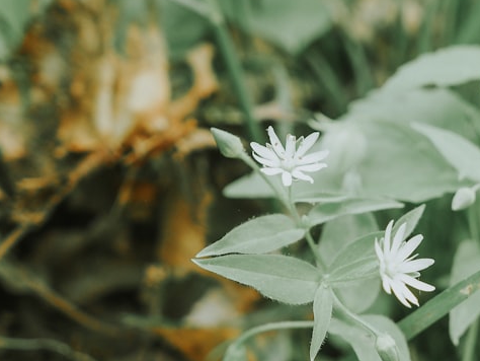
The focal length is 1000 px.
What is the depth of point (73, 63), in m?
0.282
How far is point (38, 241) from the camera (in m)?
0.268
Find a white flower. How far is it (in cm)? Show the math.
Pixel: (401, 265)
Opposite edges: (391, 220), (410, 305)
Size in the image = sqrt((410 - 391)^2 + (305 - 220)^2) = 87 px
Real size ≈ 1.6 cm
Depth = focal length * real size / size in the image = 1000 * 1.6 / 87 = 18.4 cm
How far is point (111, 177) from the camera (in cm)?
26.9
